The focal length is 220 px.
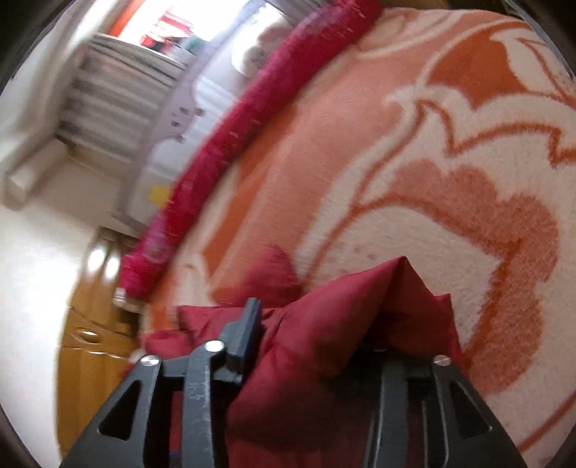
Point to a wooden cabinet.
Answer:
[93,345]

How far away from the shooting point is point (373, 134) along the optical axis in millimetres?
260

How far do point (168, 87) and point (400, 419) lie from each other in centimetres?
207.3

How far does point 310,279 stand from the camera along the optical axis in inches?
10.06

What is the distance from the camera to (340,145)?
0.30 meters

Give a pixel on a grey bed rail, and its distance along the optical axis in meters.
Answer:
[169,119], 0.976 meters

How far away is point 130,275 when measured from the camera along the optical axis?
0.95 m

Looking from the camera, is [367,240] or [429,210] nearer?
[429,210]

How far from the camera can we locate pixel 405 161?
0.684 feet

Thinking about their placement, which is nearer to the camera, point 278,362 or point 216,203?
point 278,362

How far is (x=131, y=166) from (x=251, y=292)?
1.46 meters

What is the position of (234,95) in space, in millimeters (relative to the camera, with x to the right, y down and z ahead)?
(-323, -833, 984)

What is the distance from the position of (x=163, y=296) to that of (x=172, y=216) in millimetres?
333

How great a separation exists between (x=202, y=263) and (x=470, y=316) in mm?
579

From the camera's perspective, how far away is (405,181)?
0.20 meters

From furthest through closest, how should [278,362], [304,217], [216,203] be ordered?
[216,203]
[304,217]
[278,362]

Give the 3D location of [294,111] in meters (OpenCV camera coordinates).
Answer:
(0.001, -0.352, 0.500)

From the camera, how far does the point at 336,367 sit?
0.250 feet

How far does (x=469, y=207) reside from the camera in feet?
0.47
